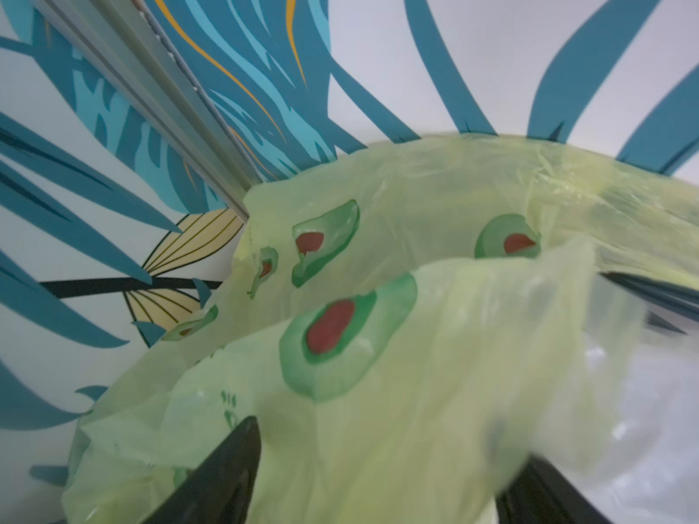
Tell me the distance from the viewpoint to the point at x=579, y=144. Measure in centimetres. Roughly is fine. Looks like 14 cm.
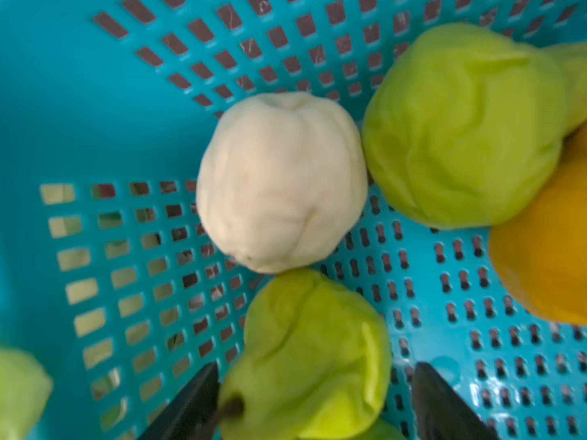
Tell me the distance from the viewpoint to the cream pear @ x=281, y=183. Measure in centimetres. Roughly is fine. Looks like 9 cm.
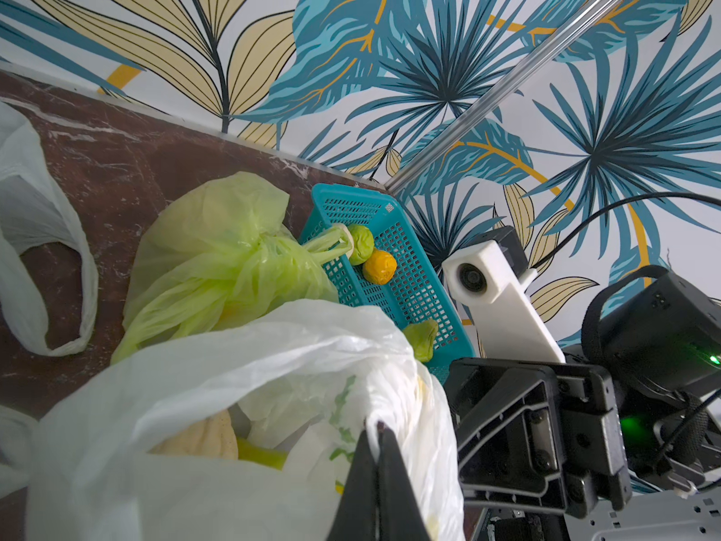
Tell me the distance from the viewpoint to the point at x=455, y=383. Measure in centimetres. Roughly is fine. Looks like 18 cm.
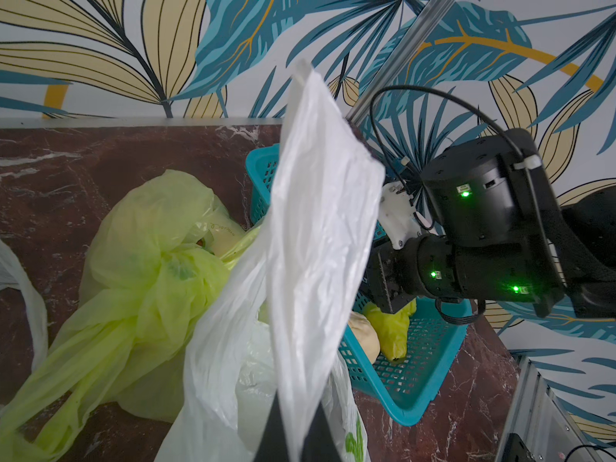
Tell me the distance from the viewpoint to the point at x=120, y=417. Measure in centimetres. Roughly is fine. Looks like 24 cm.
